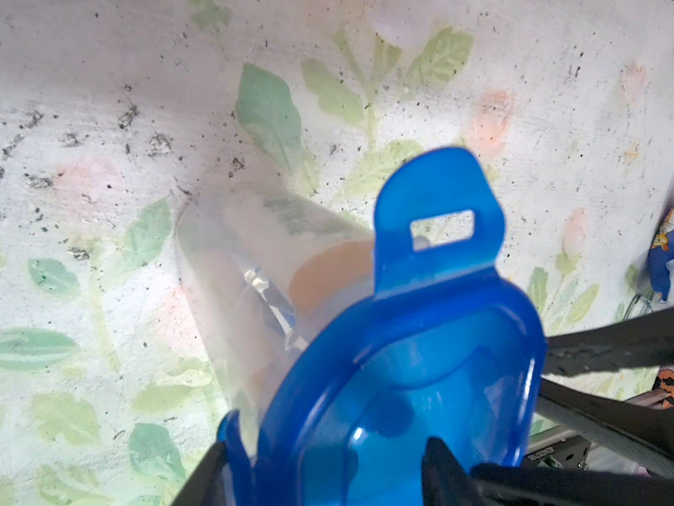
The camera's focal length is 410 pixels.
Operator question: how far should I jog the arm left/right and up/down to center on the blue lid seen at [427, 362]? Tell me briefly.

0.9 inches right and 0.7 inches up.

Project the fingertip-to-blue lid seen at [427, 362] vector onto the approach axis: how long is it? Tell me briefly.

About 0.5 inches along the axis.

